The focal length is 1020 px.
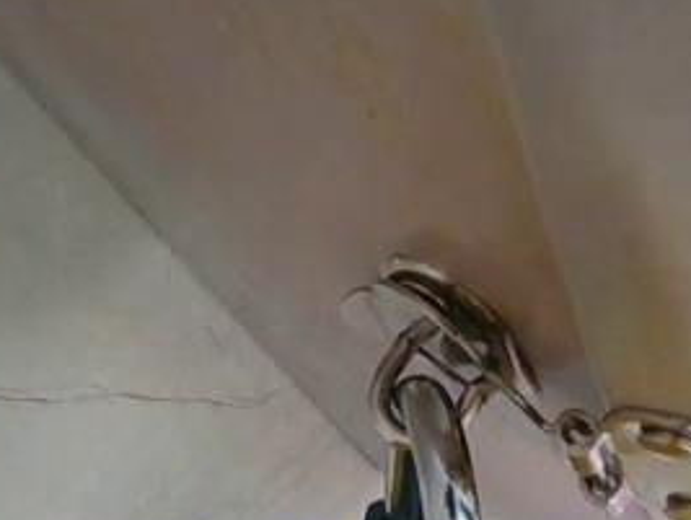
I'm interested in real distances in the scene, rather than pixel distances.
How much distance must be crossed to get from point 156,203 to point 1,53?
26mm

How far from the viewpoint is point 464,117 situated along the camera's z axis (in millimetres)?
70

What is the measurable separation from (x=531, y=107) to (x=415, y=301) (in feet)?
0.103

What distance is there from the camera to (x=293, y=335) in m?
0.140

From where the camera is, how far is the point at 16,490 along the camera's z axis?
129mm

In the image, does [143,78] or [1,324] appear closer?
[143,78]

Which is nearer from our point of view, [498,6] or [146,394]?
[498,6]

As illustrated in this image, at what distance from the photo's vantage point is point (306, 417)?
174 mm

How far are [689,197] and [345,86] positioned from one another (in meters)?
0.027

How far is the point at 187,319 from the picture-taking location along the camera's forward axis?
0.466ft

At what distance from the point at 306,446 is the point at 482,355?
93mm

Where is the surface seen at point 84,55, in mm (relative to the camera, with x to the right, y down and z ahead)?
(-24, -19, 96)

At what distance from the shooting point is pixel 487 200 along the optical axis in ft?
0.254

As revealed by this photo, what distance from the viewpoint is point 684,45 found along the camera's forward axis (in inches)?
2.08

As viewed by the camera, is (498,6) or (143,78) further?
(143,78)

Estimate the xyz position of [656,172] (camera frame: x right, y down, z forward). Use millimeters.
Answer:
(20, -6, 63)

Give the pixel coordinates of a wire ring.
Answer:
(441, 322)

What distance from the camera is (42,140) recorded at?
114 millimetres
